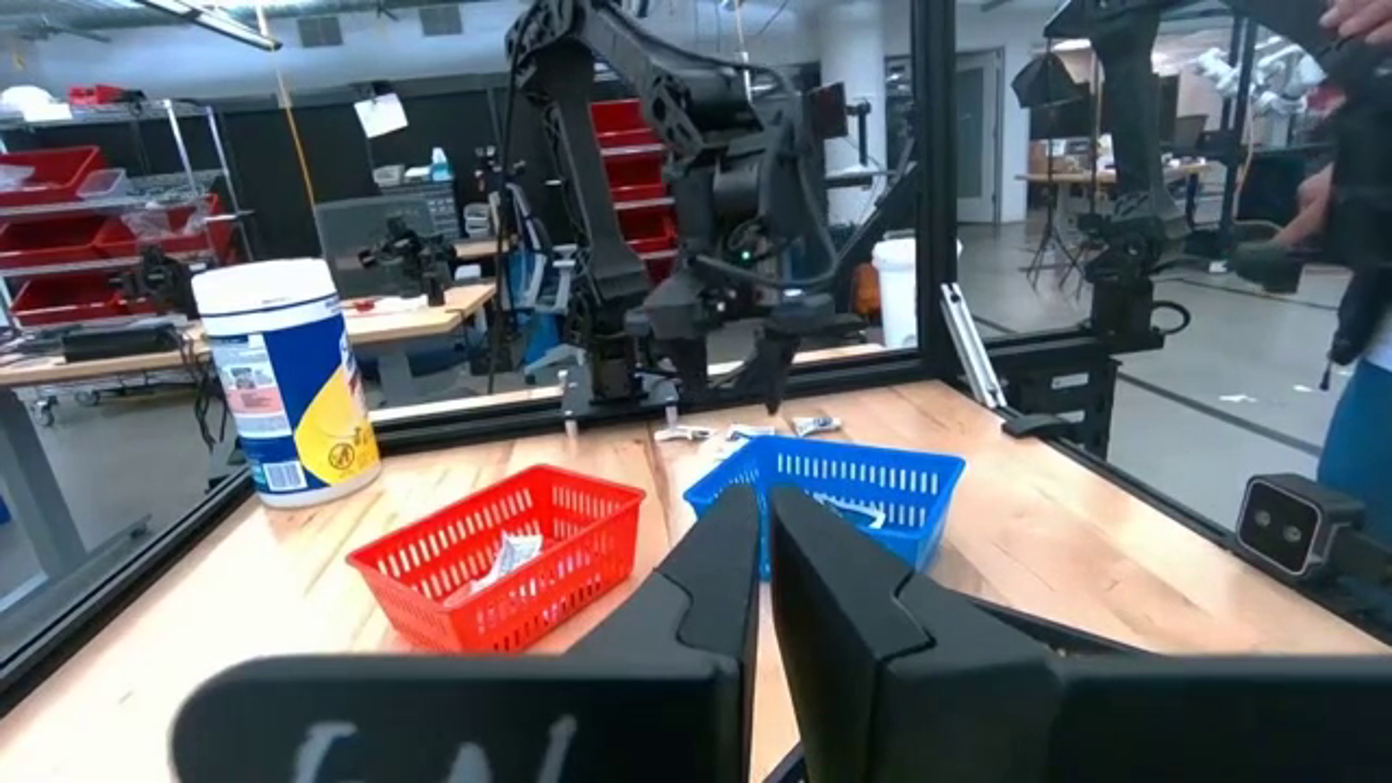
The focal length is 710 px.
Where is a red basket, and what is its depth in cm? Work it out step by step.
Position in the image: (423, 564)
Endpoints: (392, 622), (637, 505)
Size in pixels = √((637 − 392)² + (622 − 505)²) = 272 px
True size ≈ 15.5 cm
Depth = focal length × true size ÷ size in pixels = 710 × 15.5 ÷ 272 = 40.5 cm
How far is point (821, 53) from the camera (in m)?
3.771
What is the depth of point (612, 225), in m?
0.710
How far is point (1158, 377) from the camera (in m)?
2.863
